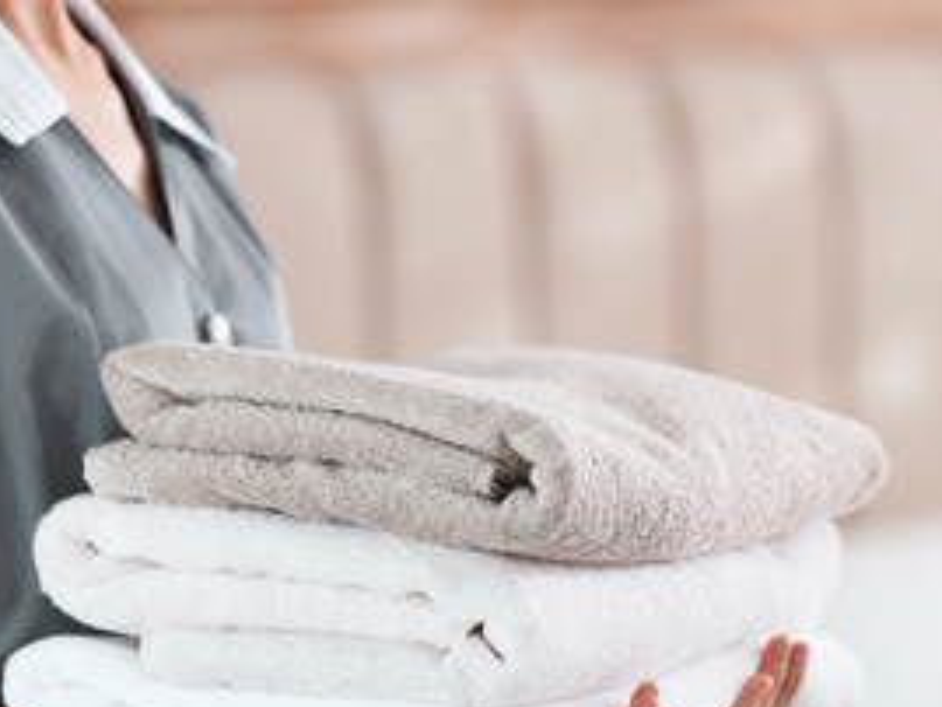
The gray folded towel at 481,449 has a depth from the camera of 4.9ft.
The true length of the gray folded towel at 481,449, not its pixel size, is 1.2ft.
